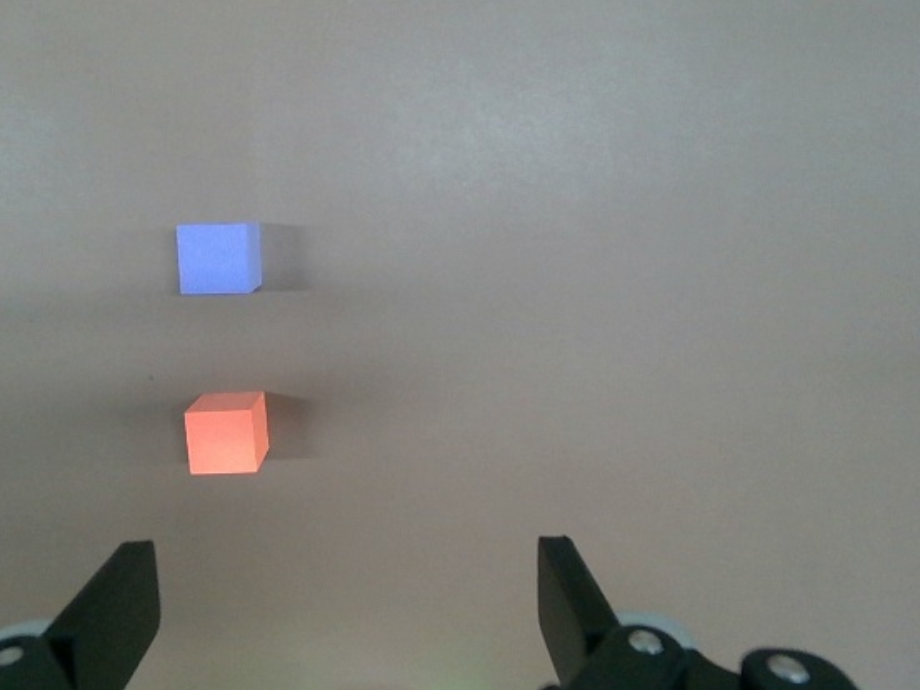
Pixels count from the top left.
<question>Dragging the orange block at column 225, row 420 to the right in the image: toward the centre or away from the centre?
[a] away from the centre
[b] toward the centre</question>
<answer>b</answer>
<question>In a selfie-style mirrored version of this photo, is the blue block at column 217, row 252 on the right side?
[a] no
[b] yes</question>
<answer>b</answer>
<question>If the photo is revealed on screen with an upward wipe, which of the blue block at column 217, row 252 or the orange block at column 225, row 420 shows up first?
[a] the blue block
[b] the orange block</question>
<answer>b</answer>
